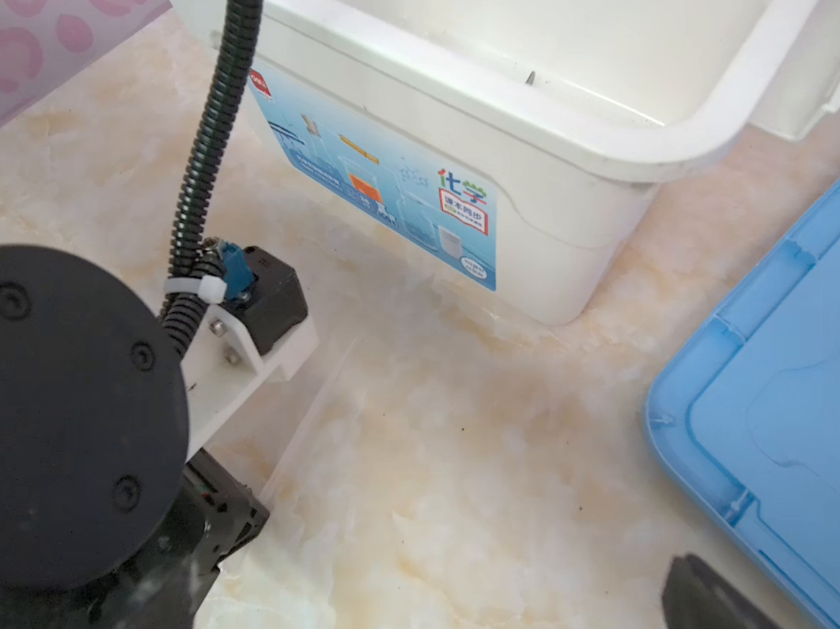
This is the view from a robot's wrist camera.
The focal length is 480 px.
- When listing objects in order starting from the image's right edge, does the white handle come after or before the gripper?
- Before
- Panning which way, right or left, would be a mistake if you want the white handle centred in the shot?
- Left
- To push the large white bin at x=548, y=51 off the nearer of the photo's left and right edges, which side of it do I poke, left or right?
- Left
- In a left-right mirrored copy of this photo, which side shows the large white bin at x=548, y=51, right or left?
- Left
